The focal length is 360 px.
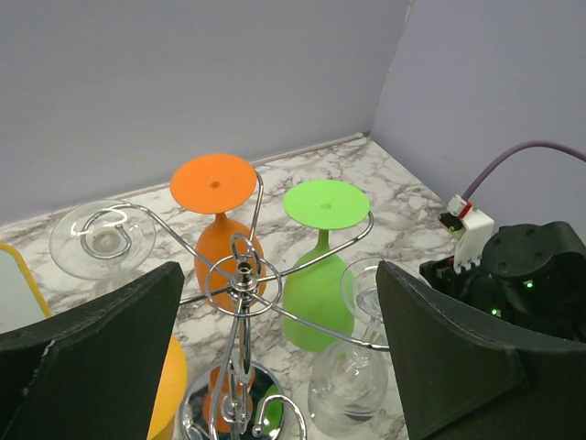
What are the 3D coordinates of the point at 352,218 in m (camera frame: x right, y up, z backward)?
(0.048, 0.005, -0.301)

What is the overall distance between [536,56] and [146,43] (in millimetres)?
696

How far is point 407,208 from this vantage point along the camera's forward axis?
85.4 cm

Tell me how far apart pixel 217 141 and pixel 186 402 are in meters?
0.534

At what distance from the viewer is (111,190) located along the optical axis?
0.738m

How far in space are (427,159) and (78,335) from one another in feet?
3.199

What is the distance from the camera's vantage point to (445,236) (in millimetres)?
808

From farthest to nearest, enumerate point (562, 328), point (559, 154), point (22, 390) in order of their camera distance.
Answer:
point (559, 154) → point (562, 328) → point (22, 390)

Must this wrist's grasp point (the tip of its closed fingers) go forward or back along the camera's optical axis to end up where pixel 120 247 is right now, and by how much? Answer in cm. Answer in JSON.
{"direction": "forward", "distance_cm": 11.7}

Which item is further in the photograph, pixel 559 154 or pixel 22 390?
pixel 559 154

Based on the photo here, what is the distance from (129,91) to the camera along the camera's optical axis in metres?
0.618

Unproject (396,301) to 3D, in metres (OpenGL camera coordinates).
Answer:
(0.035, -0.027, -0.125)

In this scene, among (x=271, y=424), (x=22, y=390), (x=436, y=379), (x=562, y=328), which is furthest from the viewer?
(x=271, y=424)

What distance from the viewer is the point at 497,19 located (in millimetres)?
696

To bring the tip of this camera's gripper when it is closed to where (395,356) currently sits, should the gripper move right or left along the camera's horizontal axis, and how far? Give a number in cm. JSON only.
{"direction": "right", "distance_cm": 4.2}

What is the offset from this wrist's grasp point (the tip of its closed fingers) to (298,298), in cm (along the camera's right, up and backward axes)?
(1.0, -5.6, -21.8)

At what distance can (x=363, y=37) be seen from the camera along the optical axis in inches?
32.37

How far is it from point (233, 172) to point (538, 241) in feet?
0.877

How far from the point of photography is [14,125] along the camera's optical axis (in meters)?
0.560

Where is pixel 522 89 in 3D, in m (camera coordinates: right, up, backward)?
(0.446, 0.266, -0.699)

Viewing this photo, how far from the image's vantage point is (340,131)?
1.014m

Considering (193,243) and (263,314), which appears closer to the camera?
(263,314)

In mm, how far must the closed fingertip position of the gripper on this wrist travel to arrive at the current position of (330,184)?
200

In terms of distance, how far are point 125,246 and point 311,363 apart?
386 millimetres

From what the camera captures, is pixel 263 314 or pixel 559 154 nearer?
pixel 263 314

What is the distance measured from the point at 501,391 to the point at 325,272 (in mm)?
295

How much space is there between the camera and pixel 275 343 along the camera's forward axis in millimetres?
576
